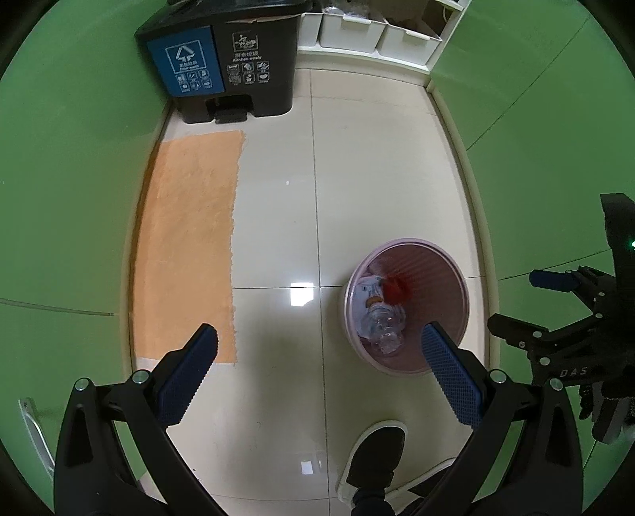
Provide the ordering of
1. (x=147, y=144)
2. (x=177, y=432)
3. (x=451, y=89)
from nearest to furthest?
(x=177, y=432)
(x=147, y=144)
(x=451, y=89)

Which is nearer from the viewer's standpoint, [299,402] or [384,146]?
[299,402]

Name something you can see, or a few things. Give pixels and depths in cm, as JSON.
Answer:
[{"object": "floor", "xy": [377, 179], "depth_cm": 61.4}]

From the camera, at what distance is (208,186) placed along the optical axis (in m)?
0.56

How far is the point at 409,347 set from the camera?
43.0 cm

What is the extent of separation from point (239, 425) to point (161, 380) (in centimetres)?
53.1

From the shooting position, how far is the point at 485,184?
539mm

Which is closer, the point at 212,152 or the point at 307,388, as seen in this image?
the point at 307,388

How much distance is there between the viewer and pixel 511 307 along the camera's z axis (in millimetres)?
455

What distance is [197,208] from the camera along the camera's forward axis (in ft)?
1.79

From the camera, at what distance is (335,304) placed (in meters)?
0.53

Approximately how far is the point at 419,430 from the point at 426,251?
48.1 centimetres

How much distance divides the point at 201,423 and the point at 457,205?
907 mm

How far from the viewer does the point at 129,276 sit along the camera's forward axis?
1.558 feet

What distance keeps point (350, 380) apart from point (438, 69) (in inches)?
41.01

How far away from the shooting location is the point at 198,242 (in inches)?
20.81

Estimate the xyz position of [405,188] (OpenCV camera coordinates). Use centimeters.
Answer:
(24.1, -18.7, 61.8)

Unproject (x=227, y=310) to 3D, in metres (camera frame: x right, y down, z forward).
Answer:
(-0.197, 0.119, 0.503)
